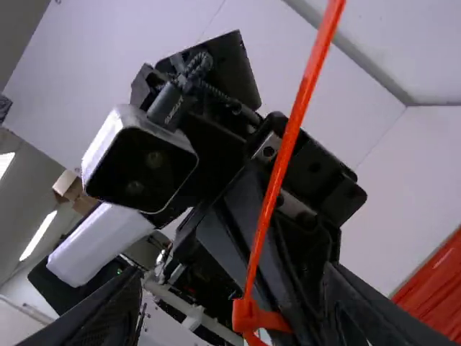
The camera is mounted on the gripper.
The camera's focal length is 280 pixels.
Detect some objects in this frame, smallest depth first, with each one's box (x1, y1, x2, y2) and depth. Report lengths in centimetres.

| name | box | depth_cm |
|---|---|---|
| red plastic sheet | [393, 227, 461, 344] | 42.8 |
| fluorescent ceiling light | [0, 152, 15, 179] | 273.1 |
| cardboard box | [53, 170, 98, 216] | 283.8 |
| fluorescent ceiling light | [19, 210, 57, 261] | 400.6 |

